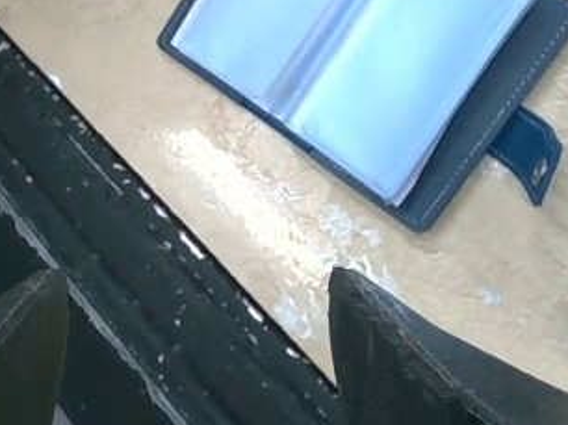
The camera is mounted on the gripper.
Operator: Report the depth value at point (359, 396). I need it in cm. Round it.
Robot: approx. 12 centimetres
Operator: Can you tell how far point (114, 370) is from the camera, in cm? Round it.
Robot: approx. 35 centimetres
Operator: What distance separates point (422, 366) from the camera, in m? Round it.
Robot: approx. 0.10 metres
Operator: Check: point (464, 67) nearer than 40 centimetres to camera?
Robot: yes
